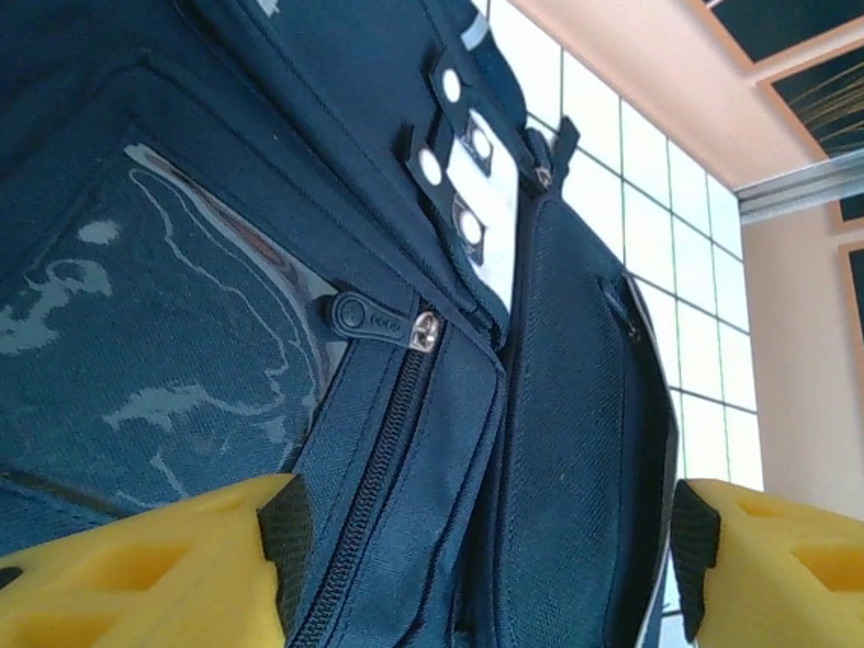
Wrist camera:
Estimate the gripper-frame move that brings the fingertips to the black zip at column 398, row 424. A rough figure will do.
3 cm to the left; 5 cm down; 8 cm forward
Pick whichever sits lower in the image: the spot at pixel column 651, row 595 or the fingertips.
the spot at pixel column 651, row 595
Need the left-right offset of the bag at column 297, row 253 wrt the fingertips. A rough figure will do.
6 cm to the left
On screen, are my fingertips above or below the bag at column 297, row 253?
below
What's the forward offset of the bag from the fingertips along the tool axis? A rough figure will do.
10 cm
